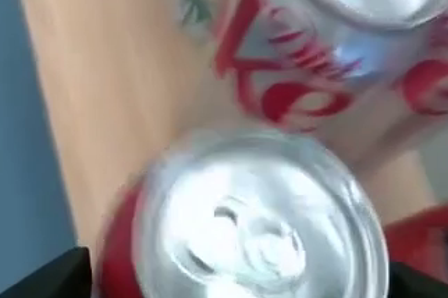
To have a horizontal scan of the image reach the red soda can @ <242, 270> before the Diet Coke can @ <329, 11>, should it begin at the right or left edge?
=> left
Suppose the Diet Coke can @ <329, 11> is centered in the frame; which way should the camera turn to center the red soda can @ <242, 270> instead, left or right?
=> left
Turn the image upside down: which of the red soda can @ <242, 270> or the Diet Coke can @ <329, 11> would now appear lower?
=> the Diet Coke can
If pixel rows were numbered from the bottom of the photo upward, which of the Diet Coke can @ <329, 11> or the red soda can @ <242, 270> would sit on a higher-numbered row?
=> the Diet Coke can
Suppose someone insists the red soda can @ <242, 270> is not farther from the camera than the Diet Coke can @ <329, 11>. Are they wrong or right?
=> right
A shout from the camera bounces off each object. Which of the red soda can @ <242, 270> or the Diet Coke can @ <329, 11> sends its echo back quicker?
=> the red soda can
